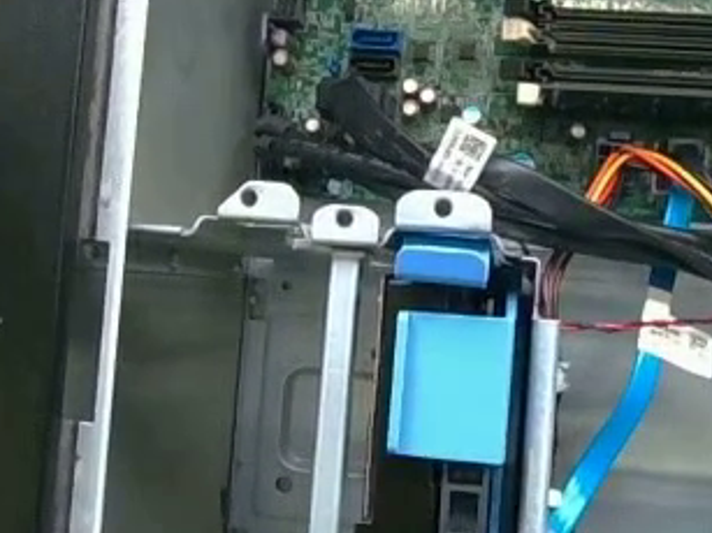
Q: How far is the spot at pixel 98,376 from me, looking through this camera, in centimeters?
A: It's 16.7 cm away.
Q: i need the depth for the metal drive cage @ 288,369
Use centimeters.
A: Looks like 32.9 cm.
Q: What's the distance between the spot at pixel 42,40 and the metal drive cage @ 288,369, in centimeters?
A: Just about 18.6 cm.
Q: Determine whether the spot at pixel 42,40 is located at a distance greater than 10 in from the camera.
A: Nope
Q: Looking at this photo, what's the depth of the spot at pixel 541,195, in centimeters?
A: 23.5 cm, roughly.
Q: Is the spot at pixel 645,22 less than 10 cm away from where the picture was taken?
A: Nope
